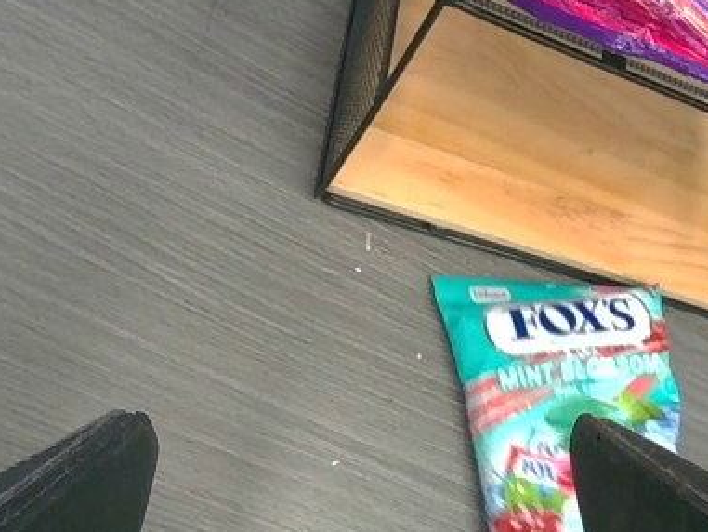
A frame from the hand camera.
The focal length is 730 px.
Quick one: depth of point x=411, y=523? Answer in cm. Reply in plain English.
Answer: Estimated at 34.7 cm.
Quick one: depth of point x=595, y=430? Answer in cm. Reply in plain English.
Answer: Estimated at 13.1 cm.
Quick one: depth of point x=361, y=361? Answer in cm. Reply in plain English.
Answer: Estimated at 36.7 cm.
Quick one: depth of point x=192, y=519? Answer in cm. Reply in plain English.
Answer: Estimated at 31.6 cm.
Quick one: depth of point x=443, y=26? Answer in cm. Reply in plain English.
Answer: Estimated at 43.8 cm.
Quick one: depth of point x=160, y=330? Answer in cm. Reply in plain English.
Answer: Estimated at 34.1 cm.
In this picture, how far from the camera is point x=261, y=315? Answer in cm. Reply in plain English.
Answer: It's 35.9 cm away.
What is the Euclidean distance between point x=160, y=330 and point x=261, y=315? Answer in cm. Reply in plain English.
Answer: approx 4.8 cm
